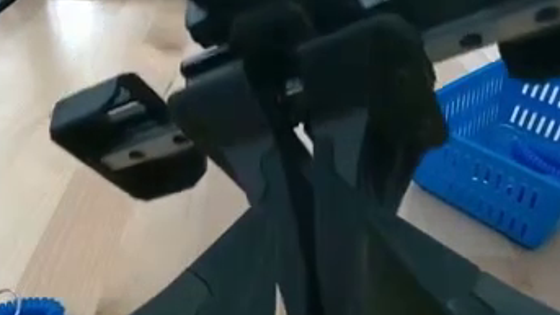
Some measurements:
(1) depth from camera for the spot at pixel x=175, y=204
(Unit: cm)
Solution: 34.6 centimeters, roughly.
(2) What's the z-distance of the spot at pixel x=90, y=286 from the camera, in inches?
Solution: It's about 11.2 inches away.
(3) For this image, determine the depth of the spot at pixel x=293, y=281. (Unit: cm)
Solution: 13.1 centimeters from the camera.
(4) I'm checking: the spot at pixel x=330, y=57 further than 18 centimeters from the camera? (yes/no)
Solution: No
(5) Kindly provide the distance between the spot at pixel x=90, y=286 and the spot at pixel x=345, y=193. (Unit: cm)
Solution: 20.0 centimeters or so.
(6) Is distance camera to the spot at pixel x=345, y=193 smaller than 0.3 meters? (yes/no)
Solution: Yes
